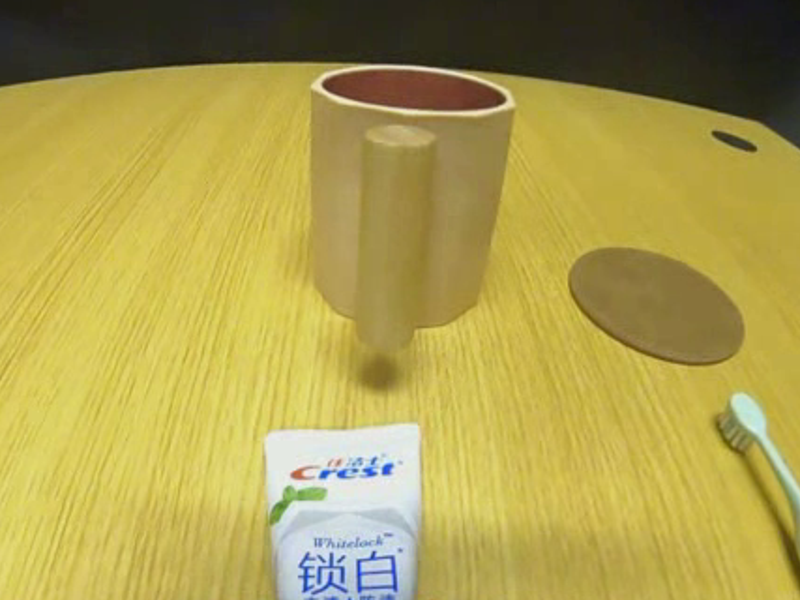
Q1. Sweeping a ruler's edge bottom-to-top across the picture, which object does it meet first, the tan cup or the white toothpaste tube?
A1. the white toothpaste tube

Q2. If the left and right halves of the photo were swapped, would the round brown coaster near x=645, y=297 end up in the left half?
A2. yes

